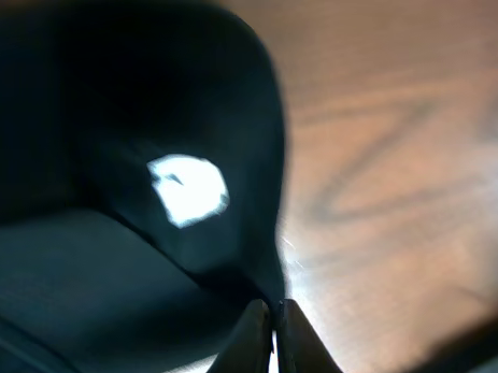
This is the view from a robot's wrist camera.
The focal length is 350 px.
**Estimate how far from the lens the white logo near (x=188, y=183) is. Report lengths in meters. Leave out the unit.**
0.182

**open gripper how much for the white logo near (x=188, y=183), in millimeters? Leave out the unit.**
33

